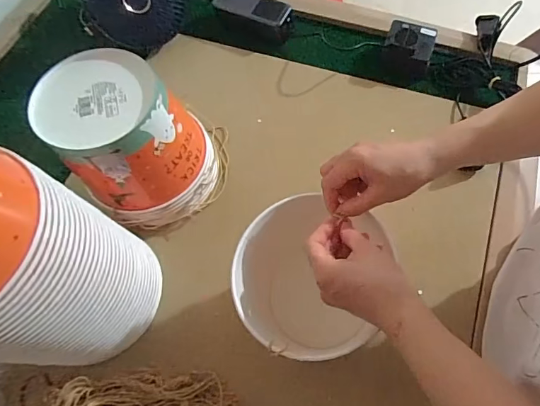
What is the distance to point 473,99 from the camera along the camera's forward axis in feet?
2.024

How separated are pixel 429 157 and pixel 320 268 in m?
0.145

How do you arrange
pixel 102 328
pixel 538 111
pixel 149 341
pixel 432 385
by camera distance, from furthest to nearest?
pixel 149 341 > pixel 102 328 > pixel 538 111 > pixel 432 385

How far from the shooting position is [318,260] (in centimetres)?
36.5

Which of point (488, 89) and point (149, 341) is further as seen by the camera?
point (488, 89)

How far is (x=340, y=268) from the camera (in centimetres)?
35.7

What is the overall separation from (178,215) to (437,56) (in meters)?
0.471

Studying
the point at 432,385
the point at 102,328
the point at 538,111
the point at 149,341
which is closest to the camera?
the point at 432,385

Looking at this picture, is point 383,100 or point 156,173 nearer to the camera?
point 156,173

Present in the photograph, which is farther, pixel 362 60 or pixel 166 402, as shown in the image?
pixel 362 60

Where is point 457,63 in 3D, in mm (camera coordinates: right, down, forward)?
(307, -229, 622)

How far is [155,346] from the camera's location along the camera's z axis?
0.541m

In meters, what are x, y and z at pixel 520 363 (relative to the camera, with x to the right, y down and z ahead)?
(0.212, 0.136, 0.326)

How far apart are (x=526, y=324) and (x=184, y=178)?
41.5 cm

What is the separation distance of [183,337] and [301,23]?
20.33 inches

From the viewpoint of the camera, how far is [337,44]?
26.70 inches

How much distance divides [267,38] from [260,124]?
16.3cm

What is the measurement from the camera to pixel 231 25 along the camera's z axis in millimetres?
713

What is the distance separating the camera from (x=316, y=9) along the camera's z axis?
0.715 meters

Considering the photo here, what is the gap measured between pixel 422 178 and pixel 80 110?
36.6 centimetres

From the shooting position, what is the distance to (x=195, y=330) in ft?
1.768

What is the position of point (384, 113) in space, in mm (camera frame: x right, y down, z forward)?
(181, -141, 624)

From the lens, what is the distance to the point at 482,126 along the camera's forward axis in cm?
36.0
